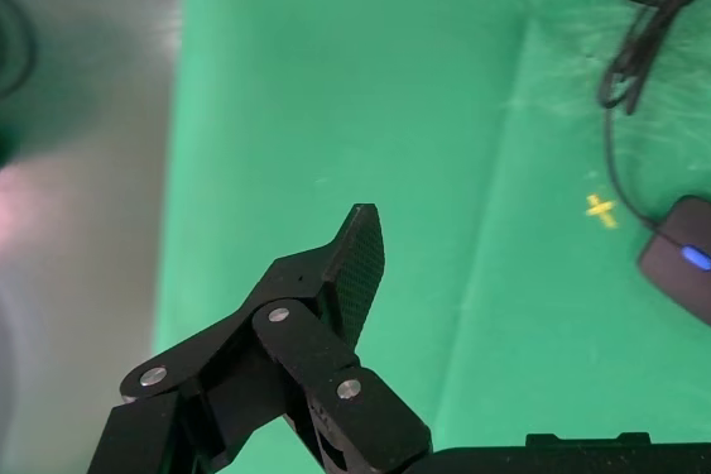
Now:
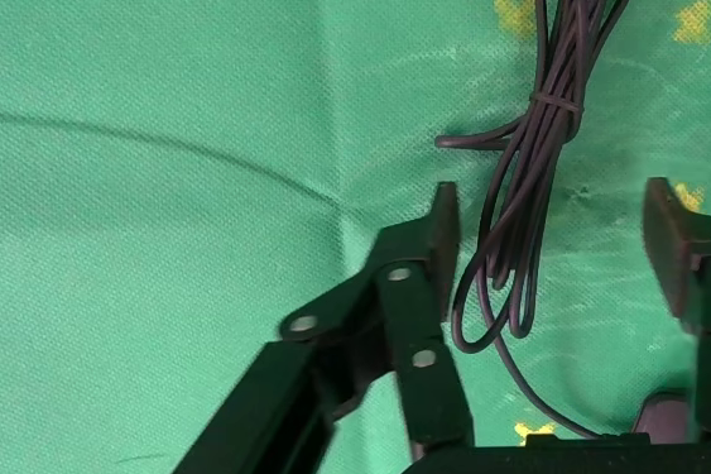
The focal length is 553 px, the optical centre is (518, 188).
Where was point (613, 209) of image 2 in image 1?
[697, 63]
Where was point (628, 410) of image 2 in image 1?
[663, 206]
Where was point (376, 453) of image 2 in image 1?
[497, 187]
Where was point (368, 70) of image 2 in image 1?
out of view
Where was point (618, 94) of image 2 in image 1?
out of view
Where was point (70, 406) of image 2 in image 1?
[327, 92]
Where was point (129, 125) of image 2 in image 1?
out of view
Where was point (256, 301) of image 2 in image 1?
[461, 57]
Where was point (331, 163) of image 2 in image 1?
out of view
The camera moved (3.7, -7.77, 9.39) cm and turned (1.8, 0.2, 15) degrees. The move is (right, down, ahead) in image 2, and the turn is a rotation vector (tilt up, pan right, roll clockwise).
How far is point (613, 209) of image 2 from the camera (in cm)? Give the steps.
Match in image 1: (697, 63)
Lens distortion: small
With the camera's turn undone = (697, 63) rotated by (-1.8, -0.2, -15) degrees = (658, 40)
Disparity in y = 40 - 209 = -169 px
Pixels from centre = 40 - 188 = -148 px
Depth = (focal length * move down - pixels from centre * move ahead) / disparity = (553 * (-7.77) - (-148) * 9.39) / (-169) = (-4296.81 - (-1389.72)) / (-169) = -2907.09 / (-169) = 17.2 cm
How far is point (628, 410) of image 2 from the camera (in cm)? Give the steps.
Match in image 1: (663, 206)
Lens distortion: small
With the camera's turn undone = (663, 206) rotated by (-1.8, -0.2, -15) degrees = (663, 185)
Disparity in y = 185 - 410 = -225 px
Pixels from centre = 185 - 188 = -3 px
Depth = (focal length * move down - pixels from centre * move ahead) / disparity = (553 * (-7.77) - (-3) * 9.39) / (-225) = (-4296.81 - (-28.17)) / (-225) = -4268.64 / (-225) = 19.0 cm
